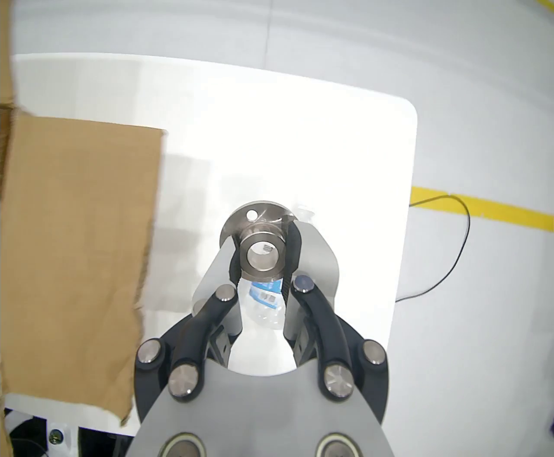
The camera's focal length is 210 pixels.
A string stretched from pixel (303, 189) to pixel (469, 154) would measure 119.7 cm.
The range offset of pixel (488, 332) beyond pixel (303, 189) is 68.2 cm.
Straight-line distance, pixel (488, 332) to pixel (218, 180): 152.9 cm.
